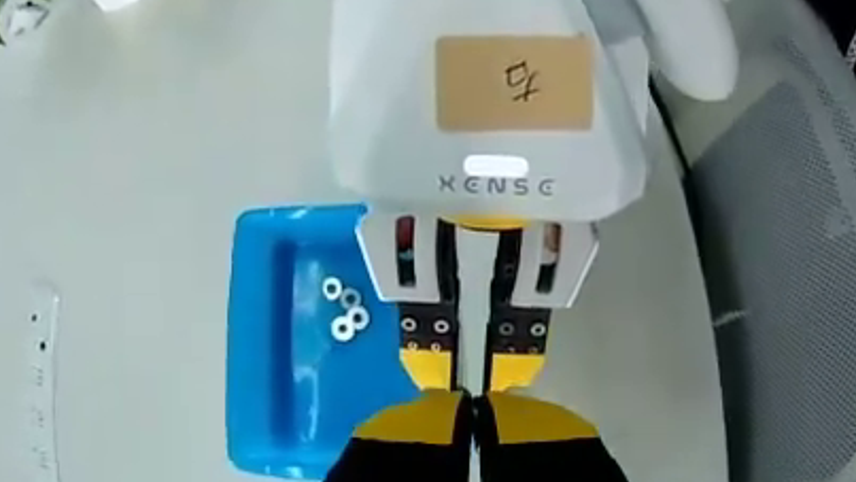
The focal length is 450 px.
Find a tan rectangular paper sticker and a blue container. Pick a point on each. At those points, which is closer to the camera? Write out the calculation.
Tan rectangular paper sticker: pixel (498, 83), depth ≈ 6.7 cm
Blue container: pixel (300, 389), depth ≈ 26.8 cm
Depths: 6.7 < 26.8
Closer to the camera: tan rectangular paper sticker
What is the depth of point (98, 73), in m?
0.390
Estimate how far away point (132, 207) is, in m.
0.321
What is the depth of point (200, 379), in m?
0.266
